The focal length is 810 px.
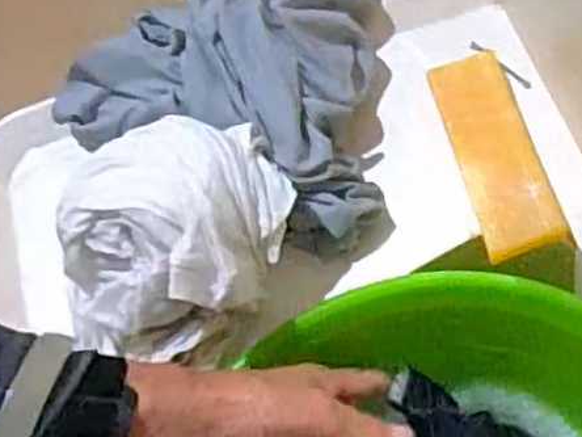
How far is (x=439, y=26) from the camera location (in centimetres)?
60.4

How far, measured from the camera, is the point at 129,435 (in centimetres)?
41.1

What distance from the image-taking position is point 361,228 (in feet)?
1.788

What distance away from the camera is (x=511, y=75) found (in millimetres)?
582

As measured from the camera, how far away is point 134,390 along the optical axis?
417mm

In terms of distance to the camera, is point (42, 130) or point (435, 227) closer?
point (435, 227)

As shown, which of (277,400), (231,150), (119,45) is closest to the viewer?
(277,400)

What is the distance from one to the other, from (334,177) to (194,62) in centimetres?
11.6

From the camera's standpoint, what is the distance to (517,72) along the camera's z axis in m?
0.586

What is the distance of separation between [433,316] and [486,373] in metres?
0.082

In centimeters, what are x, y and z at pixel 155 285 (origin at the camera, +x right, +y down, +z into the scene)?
(-7.1, 3.6, 48.9)

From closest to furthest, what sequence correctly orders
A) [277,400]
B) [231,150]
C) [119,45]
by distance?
[277,400] → [231,150] → [119,45]

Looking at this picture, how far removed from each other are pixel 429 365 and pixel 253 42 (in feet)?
0.833

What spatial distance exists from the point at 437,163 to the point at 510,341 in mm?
132

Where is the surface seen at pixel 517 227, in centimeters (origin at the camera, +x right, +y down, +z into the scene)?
(14.8, 0.7, 52.0)

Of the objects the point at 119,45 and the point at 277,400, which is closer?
the point at 277,400

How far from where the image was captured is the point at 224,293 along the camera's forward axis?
482 mm

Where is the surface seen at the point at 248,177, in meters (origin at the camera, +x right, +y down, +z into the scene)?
(-0.023, -0.025, 0.506)

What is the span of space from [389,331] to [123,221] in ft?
0.611

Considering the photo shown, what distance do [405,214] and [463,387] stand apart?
5.59 inches

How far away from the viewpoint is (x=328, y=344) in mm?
553

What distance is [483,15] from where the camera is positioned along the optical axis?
59.9 cm

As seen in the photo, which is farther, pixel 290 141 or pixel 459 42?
pixel 459 42
